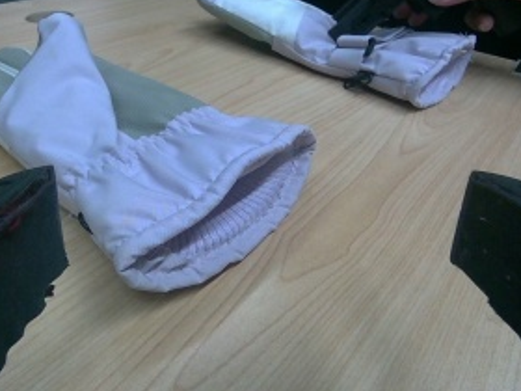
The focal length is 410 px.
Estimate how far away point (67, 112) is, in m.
0.194
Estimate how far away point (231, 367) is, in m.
0.132
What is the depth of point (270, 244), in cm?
17.8
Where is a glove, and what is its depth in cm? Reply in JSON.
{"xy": [400, 62], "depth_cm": 29.1}
